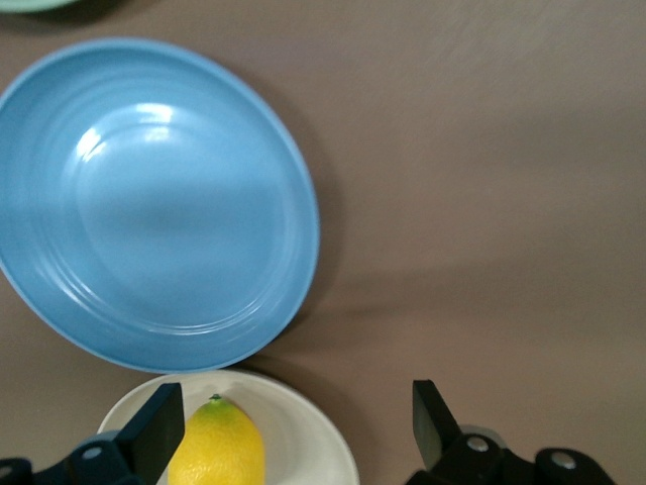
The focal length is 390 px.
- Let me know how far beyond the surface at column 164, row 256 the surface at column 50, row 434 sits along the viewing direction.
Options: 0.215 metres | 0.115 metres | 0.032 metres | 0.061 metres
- 0.061 metres
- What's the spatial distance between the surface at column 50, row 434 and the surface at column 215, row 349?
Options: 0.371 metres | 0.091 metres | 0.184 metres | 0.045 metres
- 0.184 metres
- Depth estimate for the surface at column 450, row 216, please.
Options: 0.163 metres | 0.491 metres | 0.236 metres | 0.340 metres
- 0.236 metres
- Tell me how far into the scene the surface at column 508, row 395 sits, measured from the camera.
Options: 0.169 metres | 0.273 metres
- 0.273 metres
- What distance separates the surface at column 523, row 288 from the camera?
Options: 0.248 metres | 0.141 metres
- 0.248 metres
